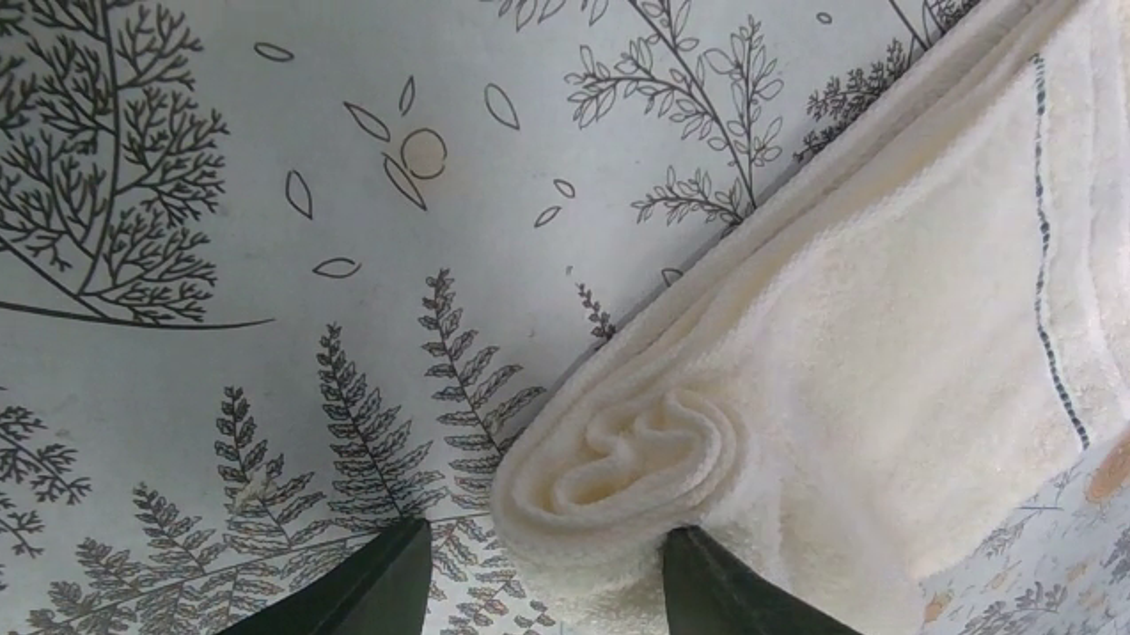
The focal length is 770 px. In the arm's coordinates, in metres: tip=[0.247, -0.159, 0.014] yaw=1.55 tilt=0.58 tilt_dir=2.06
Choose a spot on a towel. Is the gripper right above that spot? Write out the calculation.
Towel: pixel (1020, 258)
Where the gripper would land: (543, 532)
Offset right in the image ≈ 0.131 m
Offset up in the image ≈ 0.033 m
Image right, in the arm's axes = (cos(yaw), sin(yaw)) = (cos(1.55), sin(1.55)) = (0.021, 1.000)
Image up, in the arm's axes = (-sin(yaw), cos(yaw)) = (-1.000, 0.021)
Move = offset right · image right + offset up · image up = 0.131 · (0.021, 1.000) + 0.033 · (-1.000, 0.021) = (-0.030, 0.132) m
Goal = tip + move = (0.247, -0.159) + (-0.030, 0.132) = (0.217, -0.027) m
Distance to move = √((-0.030)² + 0.132²) = 0.135 m
Lined up (within 0.02 m)? 0.135 ≥ 0.02, so no
